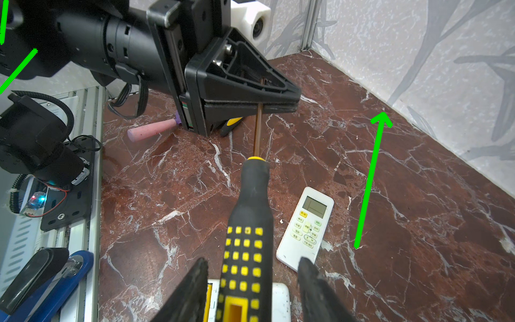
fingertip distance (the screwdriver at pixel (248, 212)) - 2.6 cm
